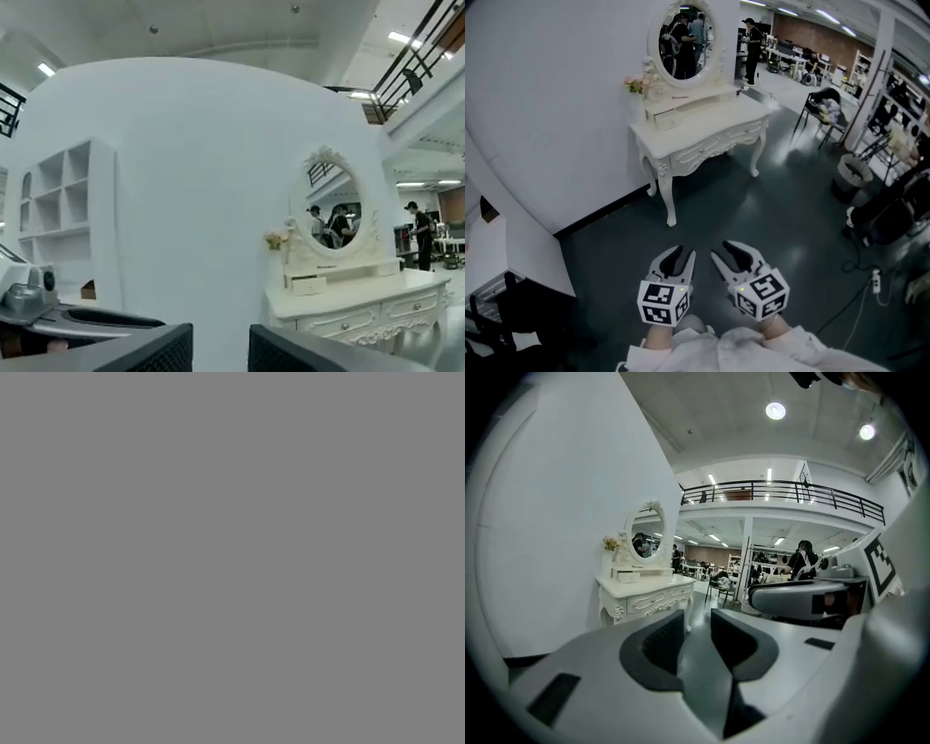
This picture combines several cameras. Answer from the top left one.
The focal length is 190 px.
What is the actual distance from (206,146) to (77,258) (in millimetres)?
1269

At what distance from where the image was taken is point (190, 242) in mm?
1144

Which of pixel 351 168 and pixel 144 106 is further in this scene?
pixel 144 106

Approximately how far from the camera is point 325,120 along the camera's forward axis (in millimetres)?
1337

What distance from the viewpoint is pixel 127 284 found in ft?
3.517

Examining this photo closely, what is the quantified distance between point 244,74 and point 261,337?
5.717ft

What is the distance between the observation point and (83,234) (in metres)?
1.076

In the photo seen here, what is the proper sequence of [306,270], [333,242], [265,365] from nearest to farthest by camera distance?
[265,365] < [306,270] < [333,242]

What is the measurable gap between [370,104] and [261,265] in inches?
184.77

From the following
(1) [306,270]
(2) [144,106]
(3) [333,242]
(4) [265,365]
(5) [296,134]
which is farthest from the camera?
(2) [144,106]

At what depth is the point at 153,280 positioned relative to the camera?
1.081m

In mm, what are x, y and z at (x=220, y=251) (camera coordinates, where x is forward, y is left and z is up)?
(1116, 77, -408)

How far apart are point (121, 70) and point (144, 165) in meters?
1.160

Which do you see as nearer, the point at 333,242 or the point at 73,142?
the point at 333,242

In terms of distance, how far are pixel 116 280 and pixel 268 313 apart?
1072 millimetres

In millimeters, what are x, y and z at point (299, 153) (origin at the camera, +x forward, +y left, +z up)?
(1262, -447, 227)

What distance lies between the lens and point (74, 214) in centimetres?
109.8

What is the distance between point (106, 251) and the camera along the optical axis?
1.043 metres

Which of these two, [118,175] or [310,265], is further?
[118,175]

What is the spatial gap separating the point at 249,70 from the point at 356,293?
1727mm

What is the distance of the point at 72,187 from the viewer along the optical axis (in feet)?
3.566

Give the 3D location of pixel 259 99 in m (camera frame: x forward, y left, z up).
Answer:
(1.413, -0.204, 0.657)

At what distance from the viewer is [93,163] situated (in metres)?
1.109
